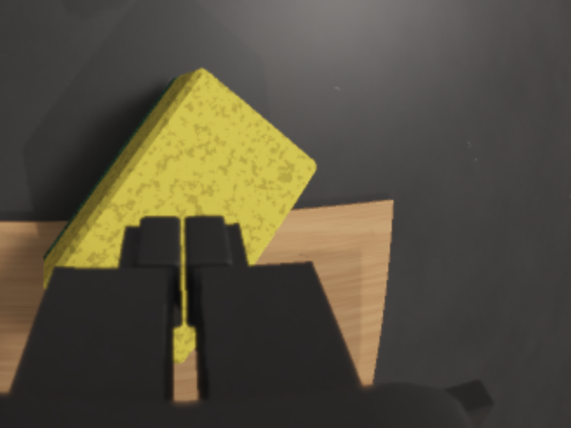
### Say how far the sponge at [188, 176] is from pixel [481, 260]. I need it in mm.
211

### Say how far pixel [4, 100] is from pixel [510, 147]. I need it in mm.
282

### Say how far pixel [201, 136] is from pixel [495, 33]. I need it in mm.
215

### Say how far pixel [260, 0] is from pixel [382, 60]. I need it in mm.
69

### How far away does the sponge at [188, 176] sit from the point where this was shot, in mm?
139

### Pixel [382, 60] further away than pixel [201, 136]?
yes

